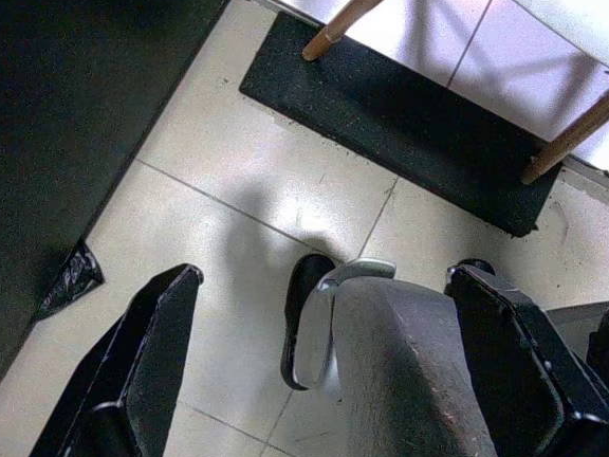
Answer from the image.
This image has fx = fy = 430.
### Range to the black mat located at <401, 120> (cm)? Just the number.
60.6

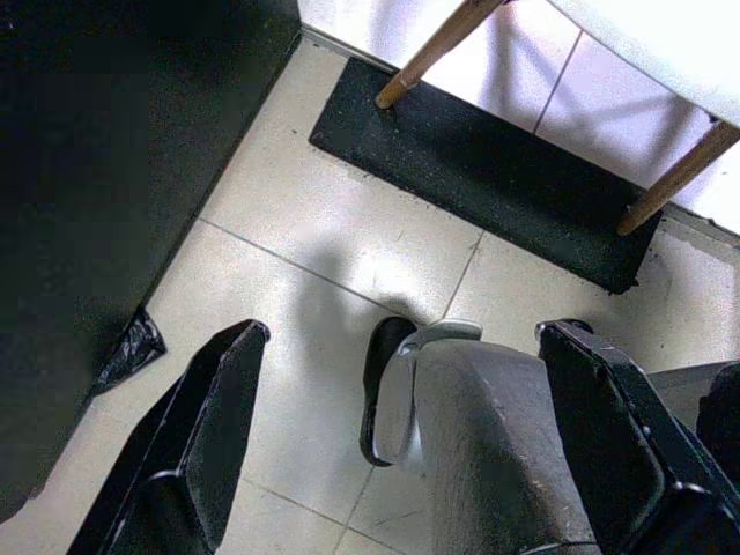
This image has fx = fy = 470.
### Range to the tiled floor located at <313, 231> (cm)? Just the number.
61.6

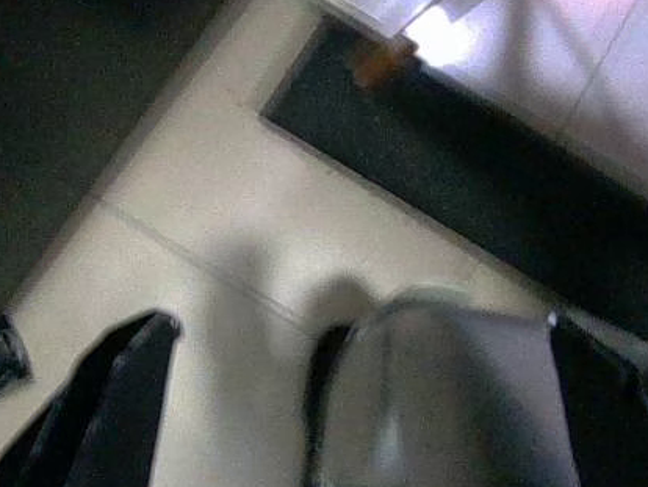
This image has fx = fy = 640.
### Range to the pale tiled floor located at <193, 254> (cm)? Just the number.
61.2

